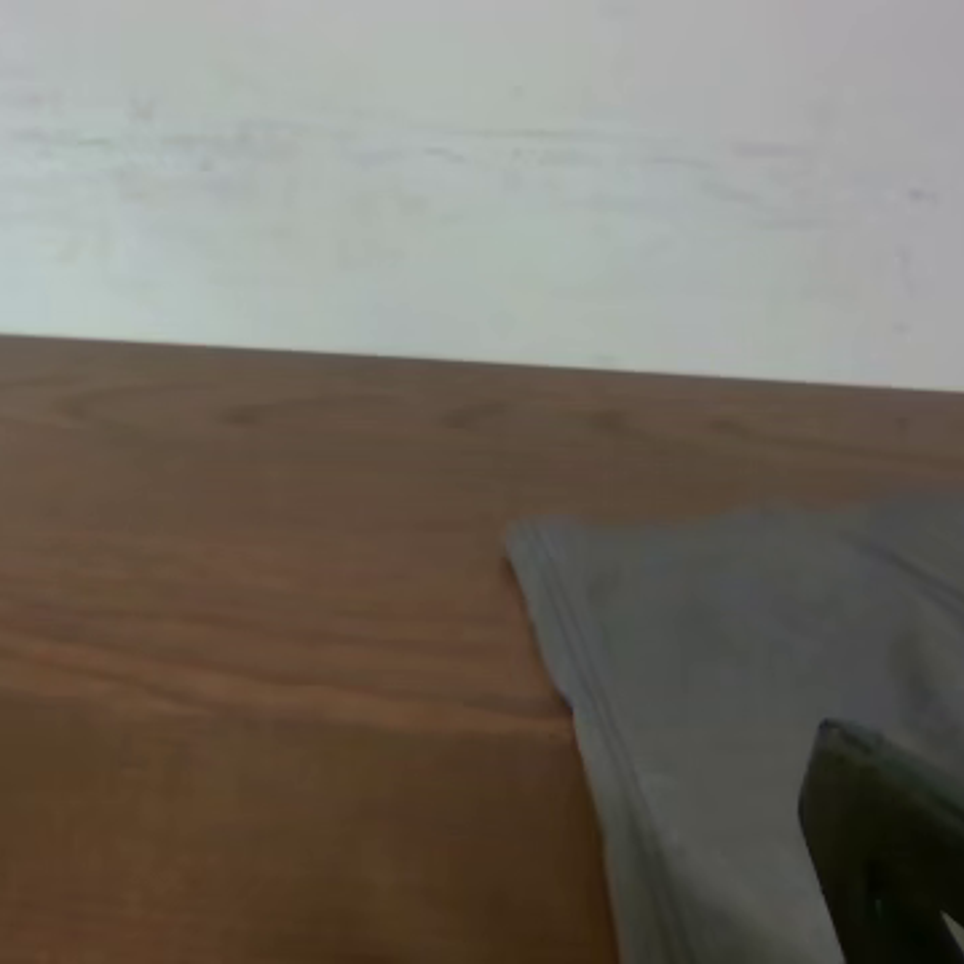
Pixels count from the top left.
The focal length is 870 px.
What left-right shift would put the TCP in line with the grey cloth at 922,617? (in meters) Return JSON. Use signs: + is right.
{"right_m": 0.241}
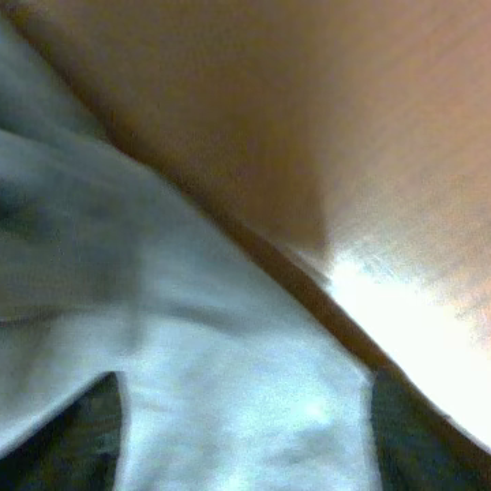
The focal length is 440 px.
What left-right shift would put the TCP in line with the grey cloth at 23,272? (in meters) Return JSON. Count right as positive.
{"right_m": -0.059}
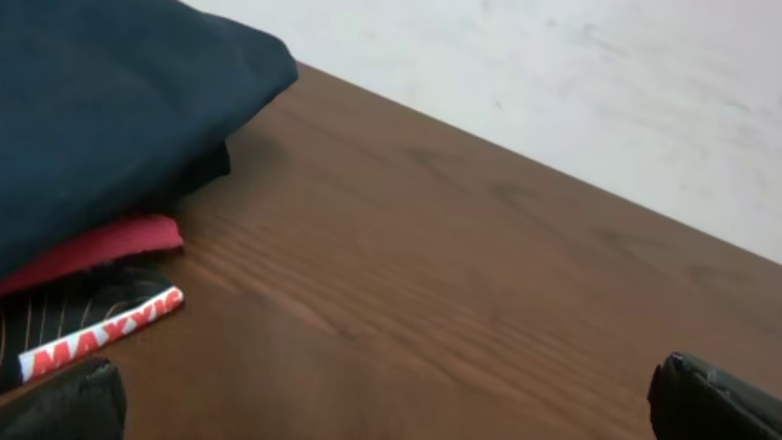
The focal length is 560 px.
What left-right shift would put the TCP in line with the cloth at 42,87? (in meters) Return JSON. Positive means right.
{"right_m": -0.152}
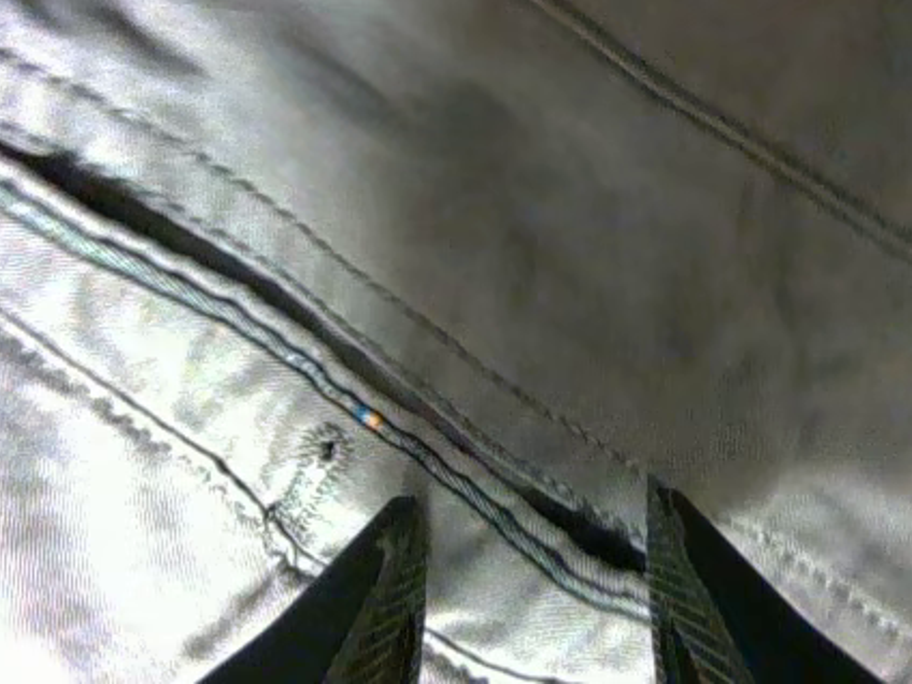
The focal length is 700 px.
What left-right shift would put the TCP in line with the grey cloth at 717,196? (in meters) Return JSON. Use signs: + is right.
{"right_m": 0.030}
